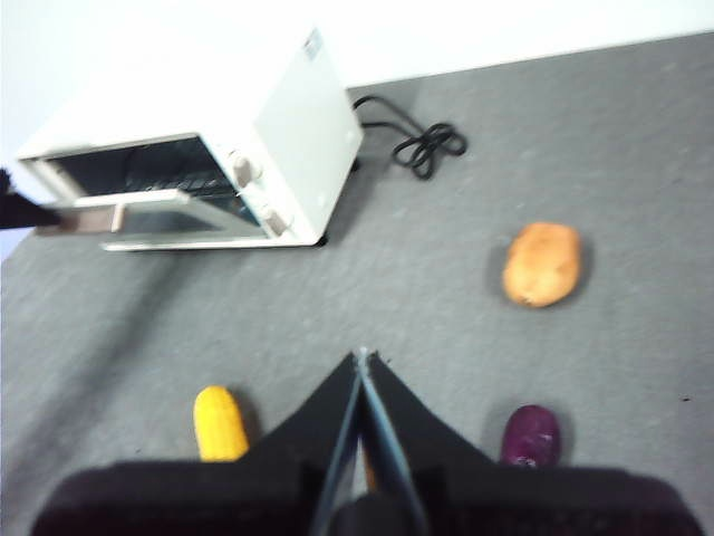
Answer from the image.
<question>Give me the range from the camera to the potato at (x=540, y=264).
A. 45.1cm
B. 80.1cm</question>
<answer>A. 45.1cm</answer>
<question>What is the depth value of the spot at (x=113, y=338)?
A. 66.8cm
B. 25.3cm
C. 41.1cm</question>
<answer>A. 66.8cm</answer>
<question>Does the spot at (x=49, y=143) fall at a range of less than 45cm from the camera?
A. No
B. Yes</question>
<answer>A. No</answer>
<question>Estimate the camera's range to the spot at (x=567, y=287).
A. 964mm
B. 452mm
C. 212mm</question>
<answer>B. 452mm</answer>
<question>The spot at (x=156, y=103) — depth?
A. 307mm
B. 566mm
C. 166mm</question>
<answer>B. 566mm</answer>
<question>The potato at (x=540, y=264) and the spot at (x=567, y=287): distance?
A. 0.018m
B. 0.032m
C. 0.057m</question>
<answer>B. 0.032m</answer>
